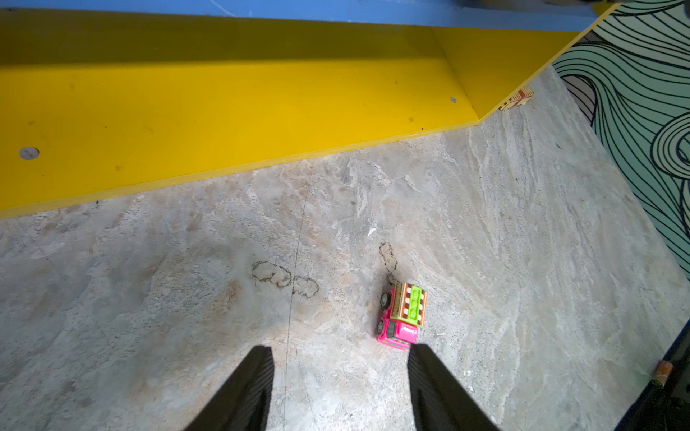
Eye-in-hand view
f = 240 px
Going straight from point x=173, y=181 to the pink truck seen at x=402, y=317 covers 21.2 centimetres.
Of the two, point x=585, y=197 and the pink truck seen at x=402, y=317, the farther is point x=585, y=197.
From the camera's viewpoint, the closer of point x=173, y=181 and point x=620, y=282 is point x=173, y=181.
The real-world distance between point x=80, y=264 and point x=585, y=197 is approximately 61.4 centimetres.
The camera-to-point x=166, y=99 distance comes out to 21.0 centimetres.
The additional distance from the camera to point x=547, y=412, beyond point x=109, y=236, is 6.9 centimetres.
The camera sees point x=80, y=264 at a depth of 16.8 centimetres.
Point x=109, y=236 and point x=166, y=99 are 11.6 centimetres apart.
